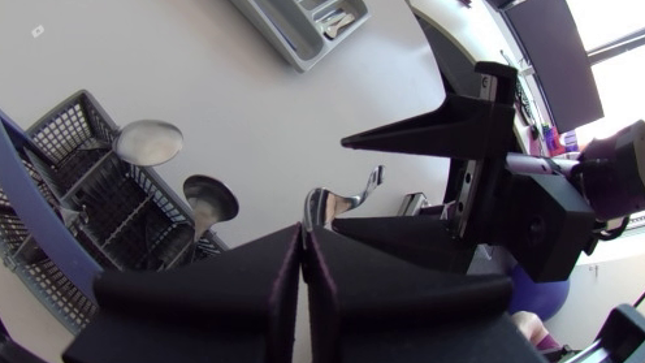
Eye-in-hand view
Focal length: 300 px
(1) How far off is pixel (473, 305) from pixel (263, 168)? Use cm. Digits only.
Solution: 36.9
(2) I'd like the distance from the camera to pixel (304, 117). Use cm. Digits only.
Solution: 44.8
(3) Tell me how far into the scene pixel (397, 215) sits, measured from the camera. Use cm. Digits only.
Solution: 53.7
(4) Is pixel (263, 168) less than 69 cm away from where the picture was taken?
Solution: yes
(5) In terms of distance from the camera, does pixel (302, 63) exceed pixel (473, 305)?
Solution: yes
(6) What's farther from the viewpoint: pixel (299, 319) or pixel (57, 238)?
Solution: pixel (299, 319)
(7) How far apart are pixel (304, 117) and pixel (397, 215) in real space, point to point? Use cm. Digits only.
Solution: 24.9
